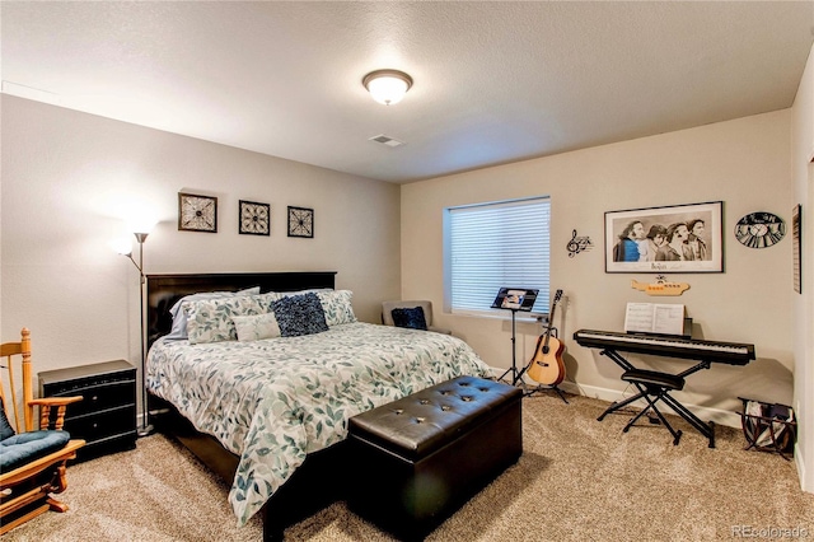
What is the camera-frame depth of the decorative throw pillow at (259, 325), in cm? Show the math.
Opposite edges: (235, 330), (278, 325)
Real size across the line of sight ~ 35.9 cm
Apparent size = sqrt((278 - 235)**2 + (330 - 325)**2) = 43 px
Focal length ~ 390 px
Distance from the camera = focal length * real size / apparent size = 390 * 35.9 / 43 = 325.6 cm
